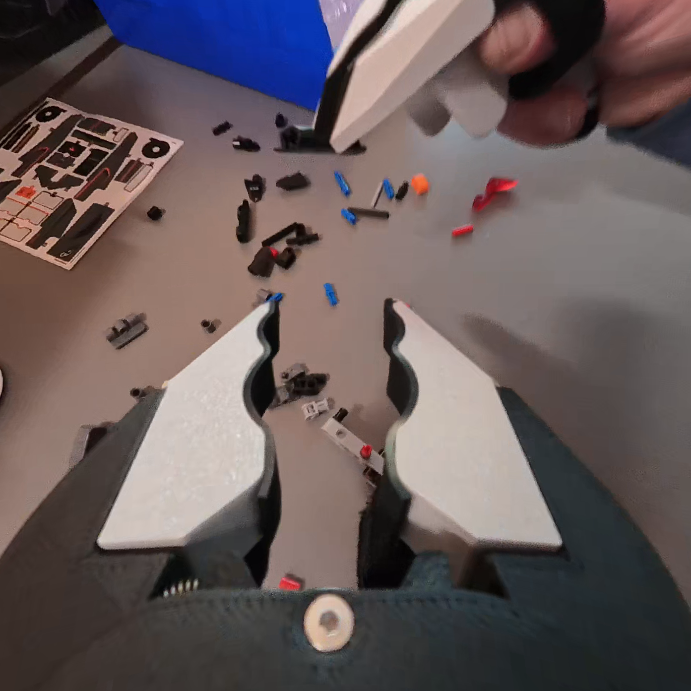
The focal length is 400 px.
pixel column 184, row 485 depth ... 69 millimeters
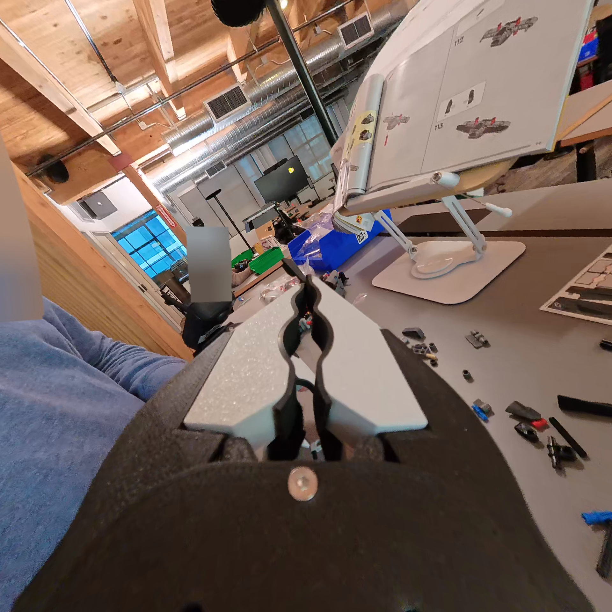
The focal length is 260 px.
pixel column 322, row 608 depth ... 36 millimeters
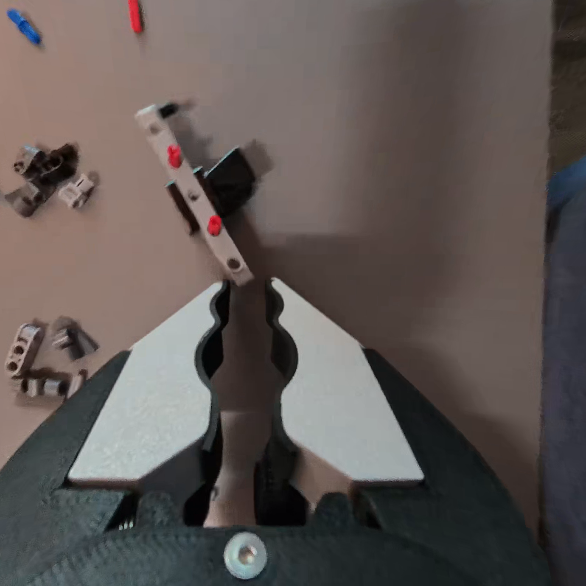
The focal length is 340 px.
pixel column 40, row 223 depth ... 150 millimeters
